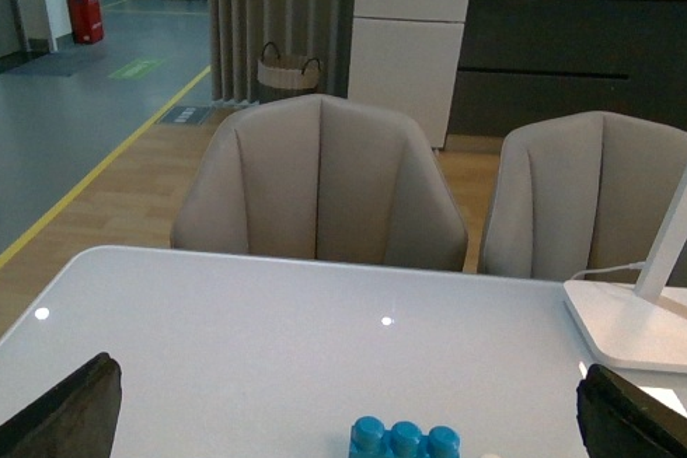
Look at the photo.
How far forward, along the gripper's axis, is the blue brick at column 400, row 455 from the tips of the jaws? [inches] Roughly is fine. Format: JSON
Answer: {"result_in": 10}
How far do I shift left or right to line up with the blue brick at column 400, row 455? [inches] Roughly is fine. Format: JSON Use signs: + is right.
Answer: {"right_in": 3}
